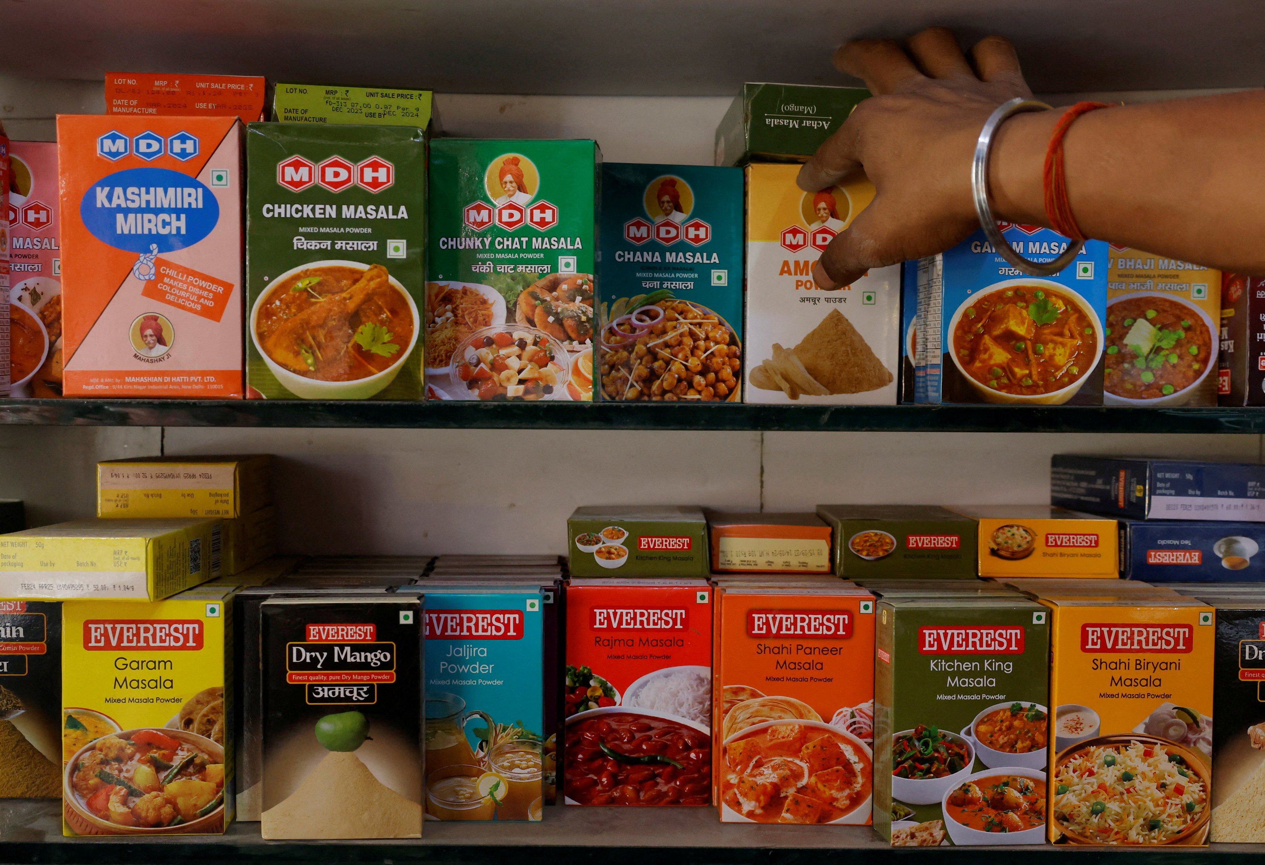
Q: From the camera, how far is the orange box at (151, 257)? Tell me briefly.
A: Relative to the camera, the orange box at (151, 257) sits at a depth of 46cm.
Q: Need depth of the green box at (334, 262) from the camera. Tell me briefly.
A: From the viewpoint of this photo, the green box at (334, 262) is 46cm away.
Q: How far away does the point at (862, 308) sit from the point where this was shot? Tell me briefly.
A: The point at (862, 308) sits 51cm from the camera.
Q: Depth reading at the yellow box at (148, 714)? Tell me briefly.
A: Along the camera's viewing axis, the yellow box at (148, 714) is 48cm out.
